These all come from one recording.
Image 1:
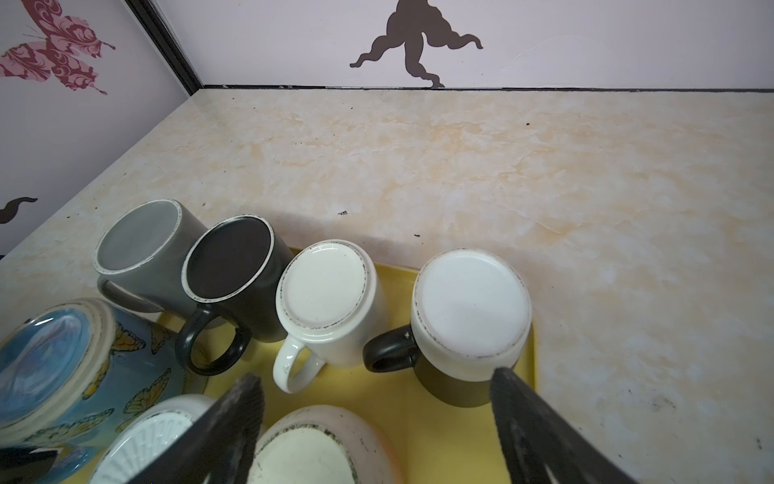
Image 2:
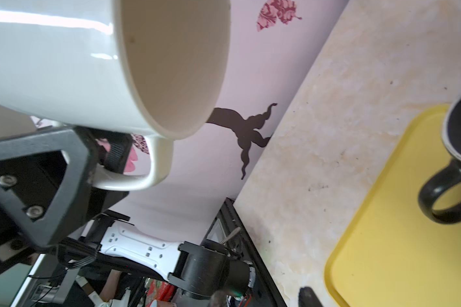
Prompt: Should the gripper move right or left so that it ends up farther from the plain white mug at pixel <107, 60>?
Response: right

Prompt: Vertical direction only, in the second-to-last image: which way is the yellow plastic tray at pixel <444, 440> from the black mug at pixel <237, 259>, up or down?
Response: down

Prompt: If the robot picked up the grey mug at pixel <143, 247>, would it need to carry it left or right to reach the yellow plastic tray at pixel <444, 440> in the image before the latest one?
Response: right

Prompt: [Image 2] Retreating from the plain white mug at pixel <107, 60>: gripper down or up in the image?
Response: down

